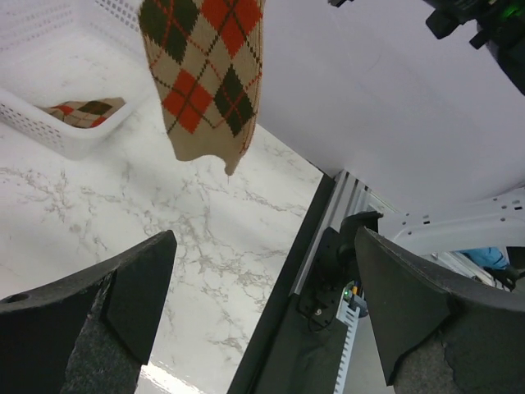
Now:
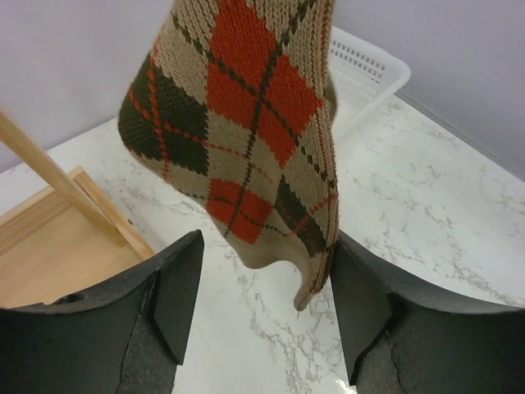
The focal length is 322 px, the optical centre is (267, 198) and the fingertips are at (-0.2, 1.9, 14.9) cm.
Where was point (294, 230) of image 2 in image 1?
[225, 115]
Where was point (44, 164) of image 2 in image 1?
out of view
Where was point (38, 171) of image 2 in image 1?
out of view
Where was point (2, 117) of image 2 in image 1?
out of view
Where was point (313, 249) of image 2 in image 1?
[240, 124]
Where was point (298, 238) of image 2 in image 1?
[226, 124]
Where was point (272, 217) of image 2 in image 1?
[209, 109]
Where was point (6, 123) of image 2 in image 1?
out of view
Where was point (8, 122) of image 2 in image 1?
out of view
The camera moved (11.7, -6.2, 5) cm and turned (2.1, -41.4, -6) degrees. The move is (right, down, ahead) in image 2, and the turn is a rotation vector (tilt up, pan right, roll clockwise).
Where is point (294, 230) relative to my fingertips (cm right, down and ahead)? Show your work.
Same point in image 1: (225, 115)
Lens distortion: small
Without the rotation = (225, 115) rotated by (-2.1, 41.4, 6) degrees = (494, 122)
Shift in x = 494 − 294 = 200 px
Pixels from centre = 494 − 267 = 227 px
Depth = (focal length × move right − pixels from centre × move ahead) ÷ shift = (322 × 11.7 − 227 × 5) ÷ 200 = (3767.4 − 1135) ÷ 200 = 2632.4 ÷ 200 = 13.2 cm
Right of the camera = (x − centre x) × depth ÷ focal length = (294 − 267) × 13.2 ÷ 322 = 1.1 cm
Down from the camera = (y − centre y) × depth ÷ focal length = (230 − 198) × 13.2 ÷ 322 = 1.3 cm
From the fingertips = (right, down, depth) − fingertips = (1.1, 1.3, 13.2) − (-0.2, 1.9, 14.9) = (1.3, -0.6, -1.7) cm
Between the fingers? maybe
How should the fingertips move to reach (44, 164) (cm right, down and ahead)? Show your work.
Same point in image 1: out of view, so can't triangulate
Depth by eye ≈ 30.3 cm
Right of the camera ≈ -21.2 cm
Down from the camera ≈ -3.2 cm
From the fingertips = (right, down, depth) − fingertips = (-21.2, -3.2, 30.3) − (-0.2, 1.9, 14.9) = (-21.0, -5.1, 15.4) cm
Between the fingers? no
